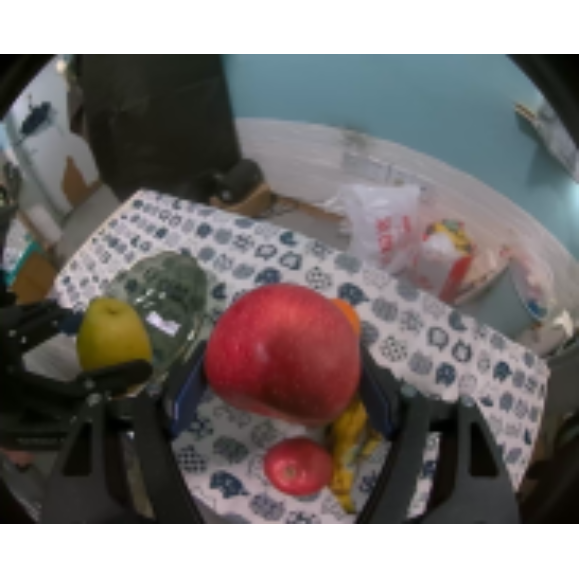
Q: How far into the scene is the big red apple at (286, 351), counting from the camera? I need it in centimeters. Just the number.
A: 7.1
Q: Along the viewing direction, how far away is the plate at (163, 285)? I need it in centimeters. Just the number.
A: 37.2
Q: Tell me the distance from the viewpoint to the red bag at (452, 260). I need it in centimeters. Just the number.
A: 46.3
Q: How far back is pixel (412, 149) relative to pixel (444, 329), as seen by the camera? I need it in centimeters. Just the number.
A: 24.1
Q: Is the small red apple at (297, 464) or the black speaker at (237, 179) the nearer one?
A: small red apple
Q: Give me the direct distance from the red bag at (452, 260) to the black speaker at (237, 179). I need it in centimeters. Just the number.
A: 82.8
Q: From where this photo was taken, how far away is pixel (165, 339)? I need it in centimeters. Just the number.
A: 30.4
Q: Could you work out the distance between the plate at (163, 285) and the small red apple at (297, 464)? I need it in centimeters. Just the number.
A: 35.6
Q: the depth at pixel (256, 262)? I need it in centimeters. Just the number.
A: 35.2
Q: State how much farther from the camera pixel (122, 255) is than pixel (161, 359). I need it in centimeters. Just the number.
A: 15.0
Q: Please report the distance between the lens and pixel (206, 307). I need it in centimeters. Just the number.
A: 32.5
